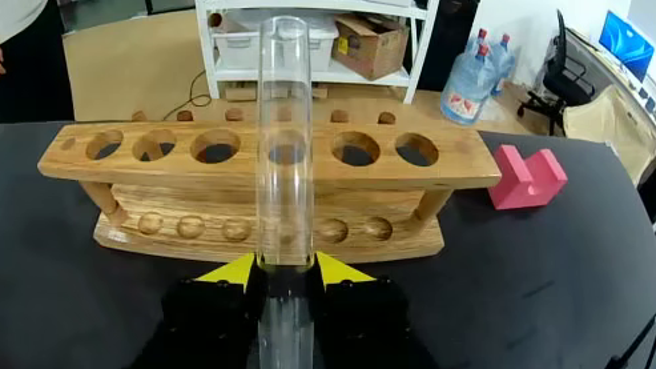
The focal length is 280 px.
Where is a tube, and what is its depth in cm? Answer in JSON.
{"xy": [284, 99], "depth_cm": 10.1}
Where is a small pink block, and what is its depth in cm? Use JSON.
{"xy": [530, 183], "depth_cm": 16.9}
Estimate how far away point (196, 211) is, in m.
0.174
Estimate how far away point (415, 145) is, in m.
0.131
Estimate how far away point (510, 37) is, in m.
1.603
